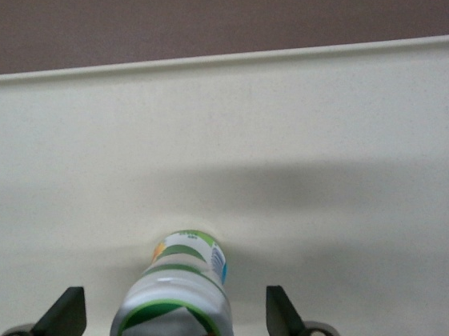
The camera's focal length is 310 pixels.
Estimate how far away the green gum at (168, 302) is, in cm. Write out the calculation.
Real size ≈ 4.4 cm
Edge pixels: (122, 302), (228, 302)
Apparent size = 228 - 122 = 106 px
Depth = focal length * real size / apparent size = 310 * 4.4 / 106 = 12.9 cm
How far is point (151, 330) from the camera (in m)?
0.12
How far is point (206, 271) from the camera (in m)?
0.14
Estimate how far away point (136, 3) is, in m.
0.19
